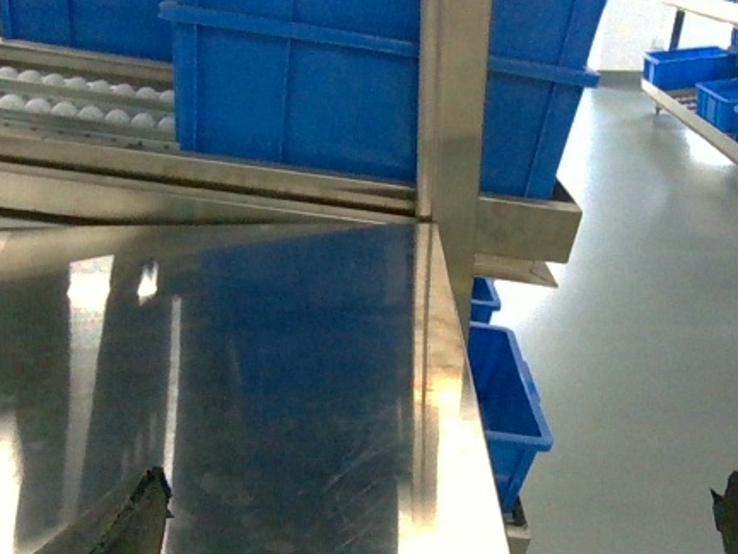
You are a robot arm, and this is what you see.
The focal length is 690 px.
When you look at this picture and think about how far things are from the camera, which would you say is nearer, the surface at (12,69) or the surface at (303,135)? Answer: surface at (303,135)
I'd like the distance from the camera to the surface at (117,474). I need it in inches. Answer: 16
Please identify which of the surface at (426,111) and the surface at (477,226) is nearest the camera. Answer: surface at (426,111)
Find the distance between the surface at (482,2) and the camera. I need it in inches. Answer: 26
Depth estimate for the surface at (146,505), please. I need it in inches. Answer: 4
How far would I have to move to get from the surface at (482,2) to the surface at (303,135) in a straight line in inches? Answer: 10
